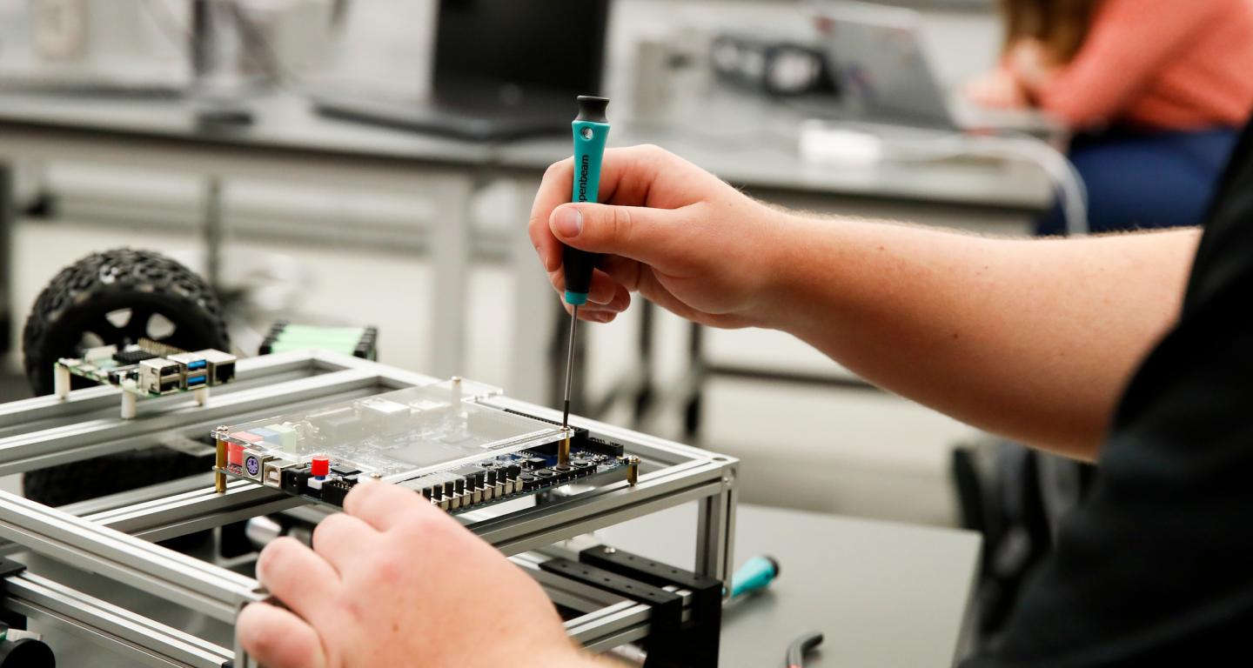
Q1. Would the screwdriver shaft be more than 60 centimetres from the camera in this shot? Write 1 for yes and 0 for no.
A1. 1

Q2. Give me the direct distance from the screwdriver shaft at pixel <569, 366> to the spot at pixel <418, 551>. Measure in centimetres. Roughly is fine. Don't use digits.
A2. Twenty-one centimetres.

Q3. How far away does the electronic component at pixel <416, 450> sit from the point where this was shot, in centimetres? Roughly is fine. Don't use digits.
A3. Eighty-nine centimetres.

